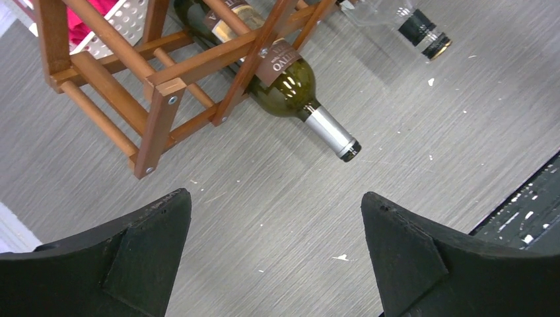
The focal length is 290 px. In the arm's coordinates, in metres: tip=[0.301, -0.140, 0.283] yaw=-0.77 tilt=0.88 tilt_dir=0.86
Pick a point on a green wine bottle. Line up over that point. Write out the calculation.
Green wine bottle: at (284, 82)
Going straight down, the gripper lands at: (292, 173)
Error right in the picture ≈ -0.004 m
Error up in the picture ≈ 0.102 m
Picture right, in the arm's axes = (cos(yaw), sin(yaw)) = (cos(-0.77), sin(-0.77)) = (0.718, -0.696)
Picture up, in the arm's axes = (-sin(yaw), cos(yaw)) = (0.696, 0.718)
Move = error right × picture right + error up × picture up = -0.004 × (0.718, -0.696) + 0.102 × (0.696, 0.718) = (0.068, 0.076) m
Target = tip + move = (0.301, -0.140) + (0.068, 0.076) = (0.369, -0.064) m
Distance to move = √(0.068² + 0.076²) = 0.102 m
Lined up already (within 0.02 m)? 0.102 ≥ 0.02, so no
